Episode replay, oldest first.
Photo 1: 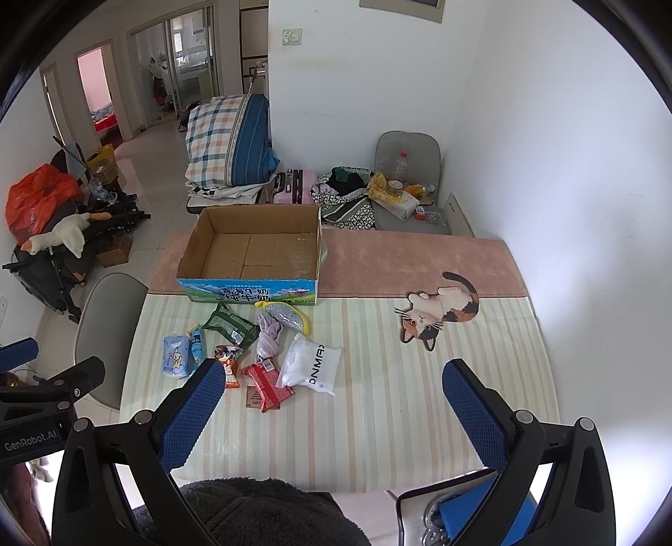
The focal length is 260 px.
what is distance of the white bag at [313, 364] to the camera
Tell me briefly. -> Approximately 502 mm.
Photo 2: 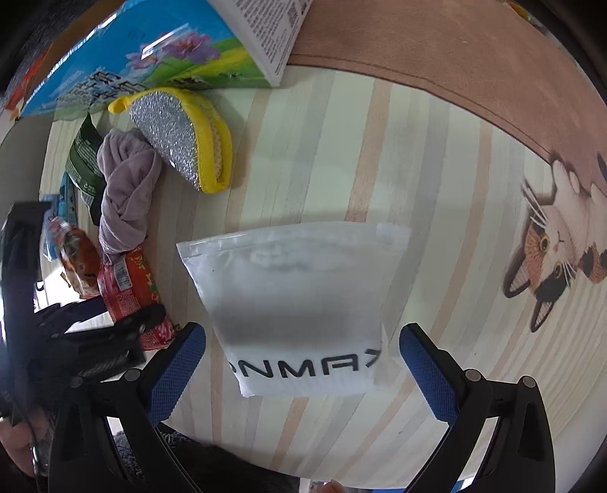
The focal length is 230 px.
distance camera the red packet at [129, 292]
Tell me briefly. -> 161 mm or so.
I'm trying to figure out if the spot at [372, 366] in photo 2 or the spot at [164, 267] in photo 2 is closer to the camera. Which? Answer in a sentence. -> The spot at [372, 366] in photo 2 is in front.
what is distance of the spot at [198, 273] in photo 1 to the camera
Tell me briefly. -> Maybe 647 mm.
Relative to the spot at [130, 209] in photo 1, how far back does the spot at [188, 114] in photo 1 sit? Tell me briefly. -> 1318 mm behind.
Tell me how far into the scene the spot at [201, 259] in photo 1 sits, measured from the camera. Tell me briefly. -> Roughly 670 mm.
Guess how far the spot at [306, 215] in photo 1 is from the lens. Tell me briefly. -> About 730 mm.
